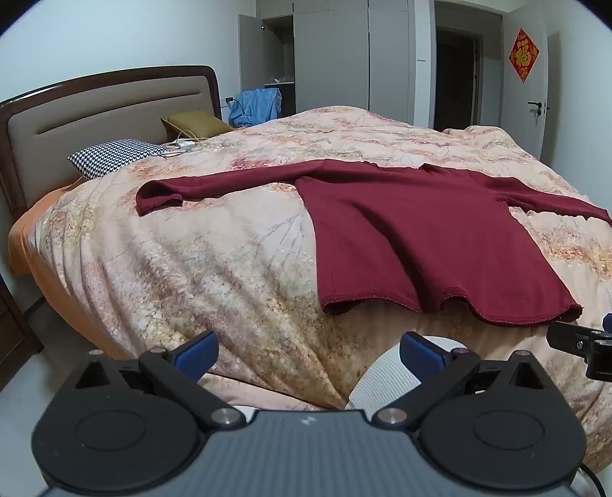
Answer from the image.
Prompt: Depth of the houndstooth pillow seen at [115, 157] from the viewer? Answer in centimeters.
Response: Roughly 95 cm.

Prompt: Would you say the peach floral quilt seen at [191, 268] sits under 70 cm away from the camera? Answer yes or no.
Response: Yes.

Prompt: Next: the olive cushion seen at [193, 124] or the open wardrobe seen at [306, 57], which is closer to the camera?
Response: The olive cushion.

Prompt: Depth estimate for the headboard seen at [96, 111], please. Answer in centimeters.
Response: Roughly 105 cm.

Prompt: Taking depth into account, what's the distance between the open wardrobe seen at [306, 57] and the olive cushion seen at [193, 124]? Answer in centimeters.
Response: Roughly 180 cm.

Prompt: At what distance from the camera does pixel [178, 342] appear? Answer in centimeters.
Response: Roughly 30 cm.

